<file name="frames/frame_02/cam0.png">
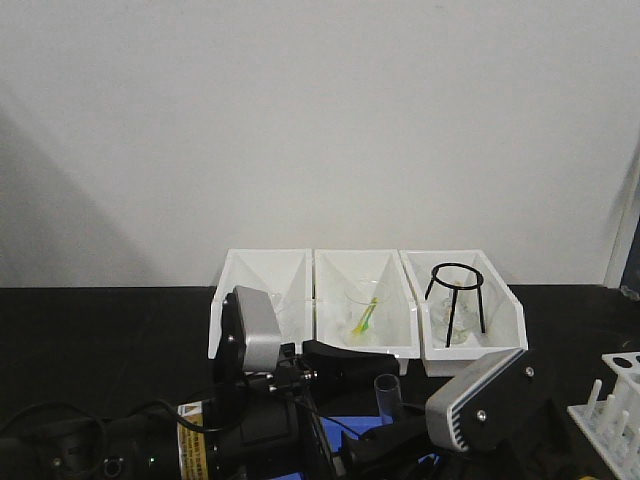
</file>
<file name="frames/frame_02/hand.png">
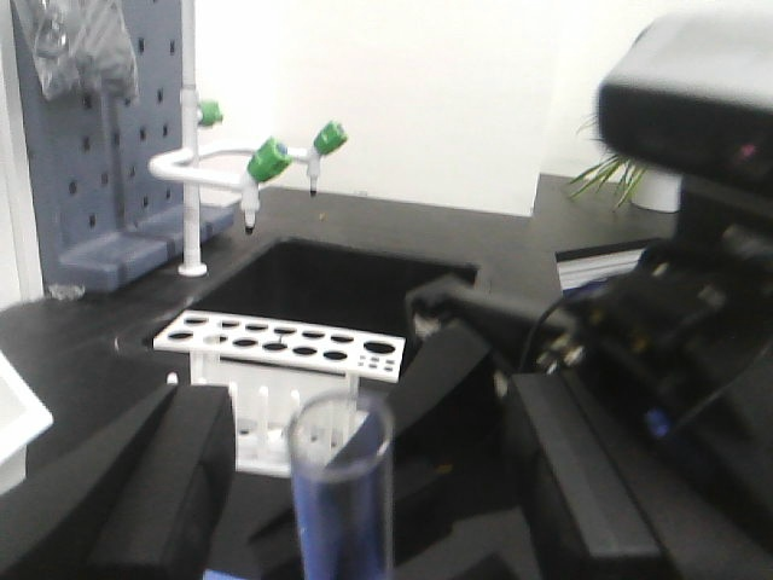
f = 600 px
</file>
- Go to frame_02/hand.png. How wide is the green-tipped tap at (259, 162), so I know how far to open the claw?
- around 0.039 meters
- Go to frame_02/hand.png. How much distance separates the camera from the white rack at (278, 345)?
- around 0.548 meters
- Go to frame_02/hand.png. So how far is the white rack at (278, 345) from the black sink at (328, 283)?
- around 0.621 meters
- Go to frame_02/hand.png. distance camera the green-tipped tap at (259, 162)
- around 0.740 meters
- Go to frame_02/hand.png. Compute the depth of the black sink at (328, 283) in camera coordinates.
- around 1.168 meters
